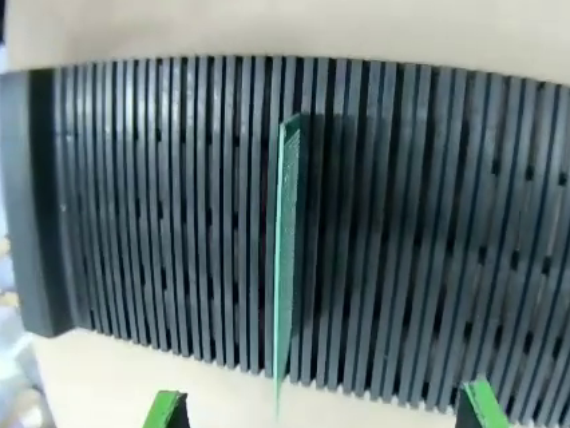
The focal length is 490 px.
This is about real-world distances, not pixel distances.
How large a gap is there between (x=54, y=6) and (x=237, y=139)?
180mm

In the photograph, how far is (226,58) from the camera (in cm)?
23.6

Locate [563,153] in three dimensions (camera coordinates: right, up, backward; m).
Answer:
(0.123, 0.030, -0.191)

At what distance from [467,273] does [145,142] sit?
0.183m

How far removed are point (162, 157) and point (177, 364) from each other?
14.8 centimetres

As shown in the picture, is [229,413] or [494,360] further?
[229,413]

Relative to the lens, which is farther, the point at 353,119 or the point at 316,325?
the point at 316,325

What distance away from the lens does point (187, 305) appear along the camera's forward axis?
28.3 centimetres

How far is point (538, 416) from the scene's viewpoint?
221 mm

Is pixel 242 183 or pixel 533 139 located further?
pixel 242 183

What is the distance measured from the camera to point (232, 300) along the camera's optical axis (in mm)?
268

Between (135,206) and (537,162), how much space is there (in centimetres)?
21.4

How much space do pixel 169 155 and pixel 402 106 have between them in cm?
12.6

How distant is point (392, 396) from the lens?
253 mm

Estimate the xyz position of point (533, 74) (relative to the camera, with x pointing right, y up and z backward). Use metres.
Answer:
(0.118, 0.071, -0.208)

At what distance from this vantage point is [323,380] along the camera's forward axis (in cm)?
26.0

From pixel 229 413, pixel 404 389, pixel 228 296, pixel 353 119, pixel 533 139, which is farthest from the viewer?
pixel 229 413

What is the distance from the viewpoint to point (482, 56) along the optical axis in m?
0.215

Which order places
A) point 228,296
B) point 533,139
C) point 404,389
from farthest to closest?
point 228,296, point 404,389, point 533,139

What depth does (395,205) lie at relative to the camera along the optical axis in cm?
22.3

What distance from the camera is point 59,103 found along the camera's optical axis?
0.903 feet

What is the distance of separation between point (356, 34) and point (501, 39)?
0.237 feet

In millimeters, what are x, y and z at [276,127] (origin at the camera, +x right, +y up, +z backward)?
(-5, 42, -235)
